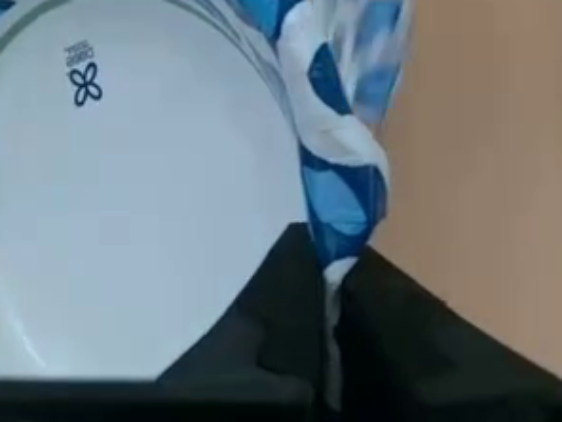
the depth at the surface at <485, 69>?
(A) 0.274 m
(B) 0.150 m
(A)
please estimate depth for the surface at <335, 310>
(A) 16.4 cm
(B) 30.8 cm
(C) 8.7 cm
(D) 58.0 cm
(C)
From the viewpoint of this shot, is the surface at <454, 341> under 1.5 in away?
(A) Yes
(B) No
(B)
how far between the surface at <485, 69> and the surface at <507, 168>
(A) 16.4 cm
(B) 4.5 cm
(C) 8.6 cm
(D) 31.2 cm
(B)
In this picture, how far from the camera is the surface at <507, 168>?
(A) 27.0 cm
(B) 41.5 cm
(A)
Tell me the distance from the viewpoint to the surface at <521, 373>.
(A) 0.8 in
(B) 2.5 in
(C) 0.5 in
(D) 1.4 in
(B)
